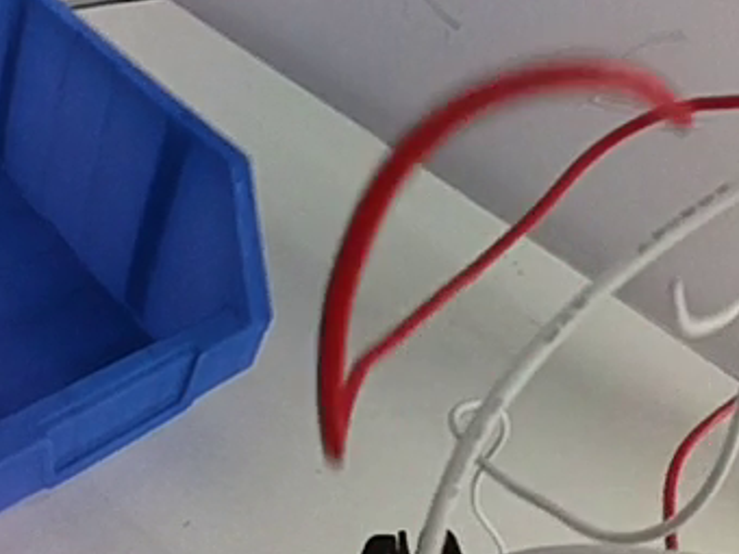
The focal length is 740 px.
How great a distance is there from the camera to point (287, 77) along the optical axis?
59.9 cm

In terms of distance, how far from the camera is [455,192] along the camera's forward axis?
557 millimetres

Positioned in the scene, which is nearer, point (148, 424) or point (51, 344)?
point (148, 424)

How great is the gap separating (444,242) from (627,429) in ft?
0.570

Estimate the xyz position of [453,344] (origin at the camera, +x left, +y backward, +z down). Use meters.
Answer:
(-0.047, -0.420, 0.039)

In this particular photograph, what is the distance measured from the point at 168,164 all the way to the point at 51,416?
0.125m

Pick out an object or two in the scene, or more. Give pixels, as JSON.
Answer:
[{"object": "white cable", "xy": [579, 309]}]

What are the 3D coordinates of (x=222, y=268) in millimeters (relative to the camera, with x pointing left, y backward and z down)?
(60, -302, -3)

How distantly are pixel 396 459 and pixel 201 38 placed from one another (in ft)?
1.367

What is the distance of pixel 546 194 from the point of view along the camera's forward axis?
576 mm

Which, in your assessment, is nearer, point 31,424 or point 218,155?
point 31,424

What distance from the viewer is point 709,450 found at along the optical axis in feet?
1.398

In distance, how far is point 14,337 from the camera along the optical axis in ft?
0.994

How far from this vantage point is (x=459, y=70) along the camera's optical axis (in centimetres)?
57.7

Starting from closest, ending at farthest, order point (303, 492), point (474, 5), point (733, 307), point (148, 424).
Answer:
point (148, 424)
point (303, 492)
point (733, 307)
point (474, 5)

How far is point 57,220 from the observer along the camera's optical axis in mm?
362

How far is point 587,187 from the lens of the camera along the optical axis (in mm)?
561

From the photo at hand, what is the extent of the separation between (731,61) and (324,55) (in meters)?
0.344
